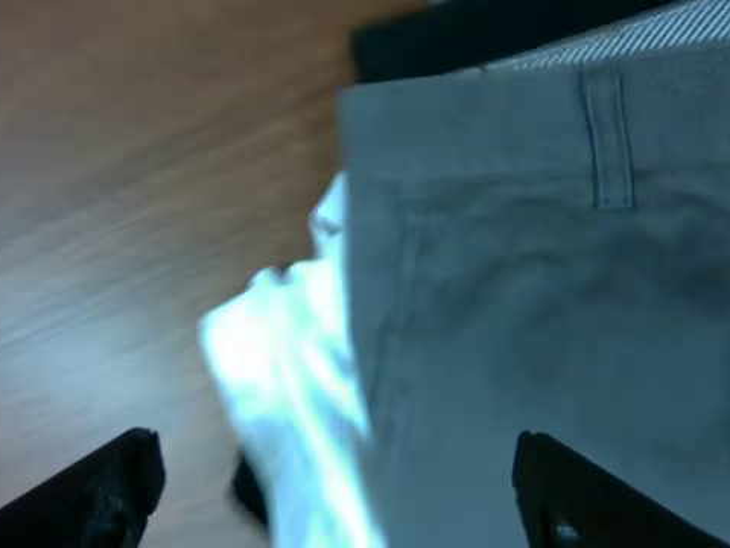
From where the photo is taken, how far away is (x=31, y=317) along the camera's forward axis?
0.226 metres

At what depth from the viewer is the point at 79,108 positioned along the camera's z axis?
8.72 inches

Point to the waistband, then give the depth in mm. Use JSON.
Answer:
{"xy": [525, 79], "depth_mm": 176}

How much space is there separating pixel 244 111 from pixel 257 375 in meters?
0.113

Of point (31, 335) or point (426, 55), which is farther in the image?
point (31, 335)

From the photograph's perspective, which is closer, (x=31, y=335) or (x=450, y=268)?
(x=450, y=268)

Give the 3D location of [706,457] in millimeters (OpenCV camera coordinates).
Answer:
(112, 60, 167)

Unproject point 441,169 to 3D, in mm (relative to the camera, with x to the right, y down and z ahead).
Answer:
(28, -38, 182)

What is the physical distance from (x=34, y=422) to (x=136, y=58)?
178 millimetres

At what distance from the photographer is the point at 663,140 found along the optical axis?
6.78 inches

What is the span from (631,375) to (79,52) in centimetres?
26.8

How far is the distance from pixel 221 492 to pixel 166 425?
0.038 meters

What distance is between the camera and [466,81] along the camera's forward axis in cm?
17.8

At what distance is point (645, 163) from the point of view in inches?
6.85

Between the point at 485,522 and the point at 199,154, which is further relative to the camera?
the point at 199,154

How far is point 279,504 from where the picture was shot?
7.73 inches

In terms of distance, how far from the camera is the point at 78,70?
0.727 ft

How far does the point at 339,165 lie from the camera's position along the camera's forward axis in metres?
0.206
